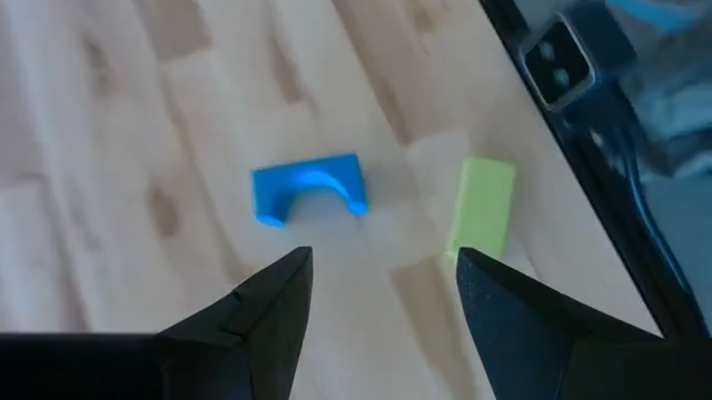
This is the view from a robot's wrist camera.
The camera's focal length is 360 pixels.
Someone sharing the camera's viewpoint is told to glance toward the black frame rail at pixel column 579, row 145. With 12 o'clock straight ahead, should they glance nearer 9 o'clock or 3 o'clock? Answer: 3 o'clock
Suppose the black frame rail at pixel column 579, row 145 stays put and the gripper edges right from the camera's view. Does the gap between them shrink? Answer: yes
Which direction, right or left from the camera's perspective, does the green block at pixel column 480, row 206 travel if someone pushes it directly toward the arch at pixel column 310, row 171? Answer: left
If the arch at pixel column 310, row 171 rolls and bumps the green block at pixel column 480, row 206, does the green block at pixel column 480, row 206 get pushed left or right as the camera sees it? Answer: right
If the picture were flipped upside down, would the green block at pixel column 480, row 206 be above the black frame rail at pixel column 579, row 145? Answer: yes
